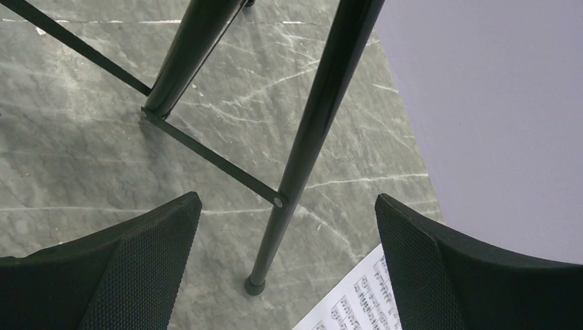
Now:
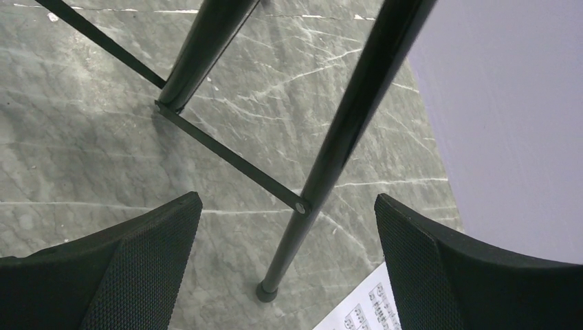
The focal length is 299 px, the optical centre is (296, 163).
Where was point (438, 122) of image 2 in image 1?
[417, 120]
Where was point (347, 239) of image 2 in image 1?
[332, 234]
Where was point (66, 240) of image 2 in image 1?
[61, 242]
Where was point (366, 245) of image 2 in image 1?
[350, 239]
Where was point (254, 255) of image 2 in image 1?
[242, 252]
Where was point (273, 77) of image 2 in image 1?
[256, 82]
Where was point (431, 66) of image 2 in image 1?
[408, 67]
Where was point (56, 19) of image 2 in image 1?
[43, 33]
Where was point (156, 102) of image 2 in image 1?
[142, 109]
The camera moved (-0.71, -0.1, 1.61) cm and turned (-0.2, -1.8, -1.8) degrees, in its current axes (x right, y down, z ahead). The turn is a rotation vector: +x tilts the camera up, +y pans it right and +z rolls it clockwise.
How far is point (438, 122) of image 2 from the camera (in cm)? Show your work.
In image 1: (417, 120)
Lens distortion: small
Corrected for the turn = (417, 120) rotated by (0.2, 1.8, 1.8) degrees = (429, 122)
Disparity in x = 429 - 438 = -9 px, too small to triangulate
Depth by eye ≈ 47.8 cm
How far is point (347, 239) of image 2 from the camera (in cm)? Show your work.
In image 1: (332, 234)
Lens distortion: small
Corrected for the turn = (332, 234) rotated by (0.2, 1.8, 1.8) degrees = (339, 234)
Disparity in x = 339 - 347 = -8 px, too small to triangulate
Depth by eye ≈ 34.4 cm
